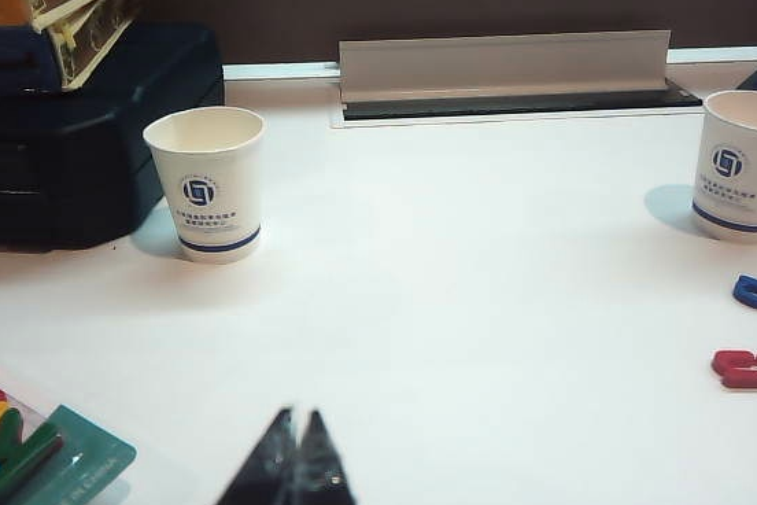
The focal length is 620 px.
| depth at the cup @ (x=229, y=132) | 41.7 cm |
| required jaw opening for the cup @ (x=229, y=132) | 5.9 cm |
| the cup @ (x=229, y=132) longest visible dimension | 10.2 cm |
